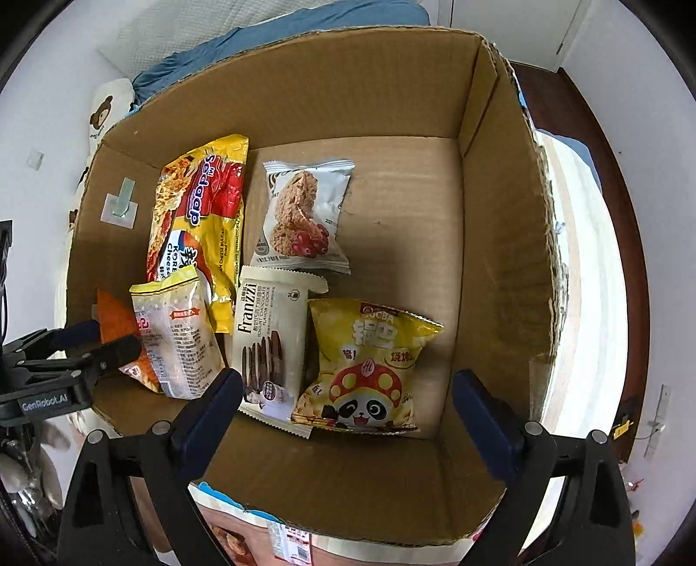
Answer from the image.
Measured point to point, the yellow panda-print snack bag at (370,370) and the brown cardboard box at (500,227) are 10.9 cm apart.
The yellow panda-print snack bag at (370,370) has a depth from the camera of 15.6 cm.
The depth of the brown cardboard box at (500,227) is 11.5 cm.
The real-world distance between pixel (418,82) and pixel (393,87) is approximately 1.7 cm.
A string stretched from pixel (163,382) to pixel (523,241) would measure 26.2 cm.
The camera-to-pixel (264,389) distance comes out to 17.5 cm.
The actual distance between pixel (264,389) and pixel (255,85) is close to 21.2 cm.
